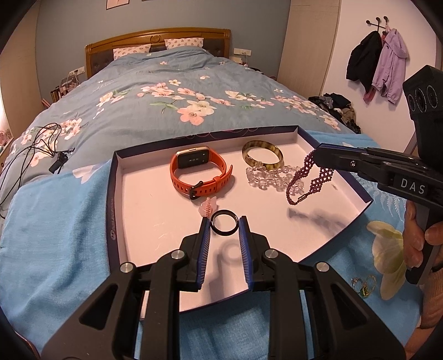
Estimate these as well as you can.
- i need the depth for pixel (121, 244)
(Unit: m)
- 0.128 m
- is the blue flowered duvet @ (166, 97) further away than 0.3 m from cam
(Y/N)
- Y
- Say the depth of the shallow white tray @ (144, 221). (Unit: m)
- 0.154 m
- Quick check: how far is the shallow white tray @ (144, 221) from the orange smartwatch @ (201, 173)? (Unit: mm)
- 90 mm
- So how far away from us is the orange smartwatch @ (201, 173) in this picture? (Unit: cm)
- 20.9 cm
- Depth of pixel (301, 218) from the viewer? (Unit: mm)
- 176 mm
